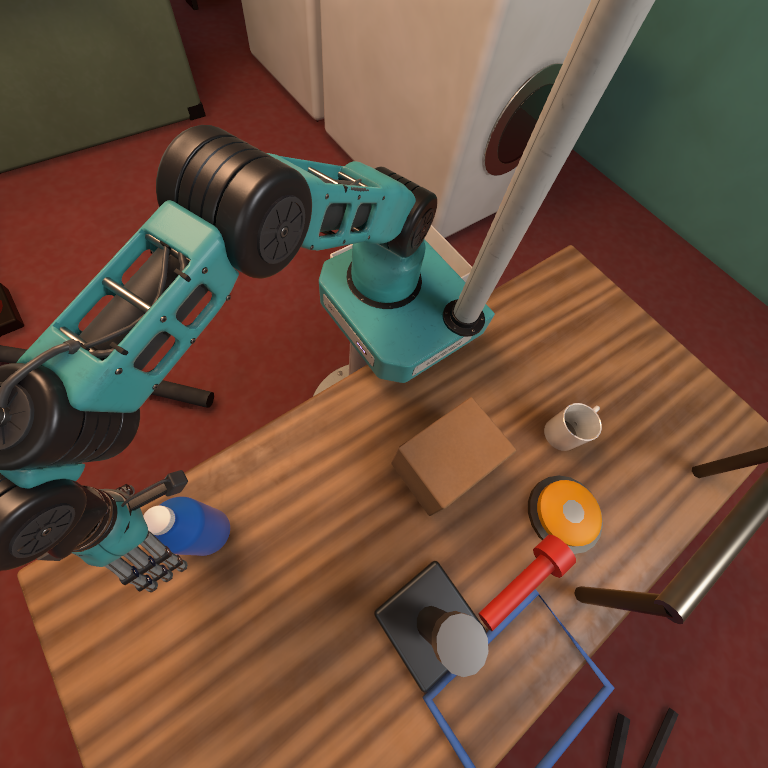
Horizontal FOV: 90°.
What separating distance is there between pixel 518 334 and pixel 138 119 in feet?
8.228

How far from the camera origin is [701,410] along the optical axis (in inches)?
36.14

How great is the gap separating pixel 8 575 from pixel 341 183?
1713mm

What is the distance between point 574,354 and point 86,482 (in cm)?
170.7

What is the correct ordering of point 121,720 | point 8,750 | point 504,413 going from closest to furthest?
point 121,720 < point 504,413 < point 8,750

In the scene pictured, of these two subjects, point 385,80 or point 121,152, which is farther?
point 121,152

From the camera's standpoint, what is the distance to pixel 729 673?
1384mm

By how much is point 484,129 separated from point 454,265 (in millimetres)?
554

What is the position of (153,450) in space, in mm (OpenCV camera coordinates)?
(-901, 260, 1507)

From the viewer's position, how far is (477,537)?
746mm

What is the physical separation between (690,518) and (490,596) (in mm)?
469

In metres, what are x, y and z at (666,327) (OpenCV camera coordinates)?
(1.488, -0.298, 2.030)

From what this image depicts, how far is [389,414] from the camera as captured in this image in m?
0.834

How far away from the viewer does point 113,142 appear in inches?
86.32

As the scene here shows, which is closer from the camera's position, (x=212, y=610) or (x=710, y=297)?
(x=212, y=610)

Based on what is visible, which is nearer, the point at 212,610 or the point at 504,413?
the point at 212,610

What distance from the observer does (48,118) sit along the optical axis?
1942mm

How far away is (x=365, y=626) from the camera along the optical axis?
66.6 centimetres

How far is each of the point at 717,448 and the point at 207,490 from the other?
3.635 ft

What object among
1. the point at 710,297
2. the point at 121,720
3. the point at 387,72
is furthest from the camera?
the point at 710,297

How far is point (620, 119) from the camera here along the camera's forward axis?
229.1cm

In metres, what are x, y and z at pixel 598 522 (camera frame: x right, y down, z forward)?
(0.414, 0.267, 0.743)

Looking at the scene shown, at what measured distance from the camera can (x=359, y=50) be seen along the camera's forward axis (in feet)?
5.851
